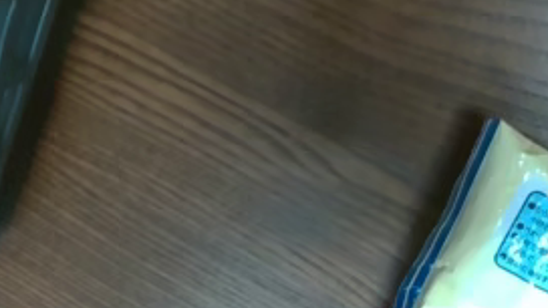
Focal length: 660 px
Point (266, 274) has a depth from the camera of 31.4 cm.
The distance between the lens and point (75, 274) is 34.4 cm.
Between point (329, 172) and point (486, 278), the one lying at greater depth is point (329, 172).
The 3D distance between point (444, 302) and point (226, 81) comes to 13.5 cm.
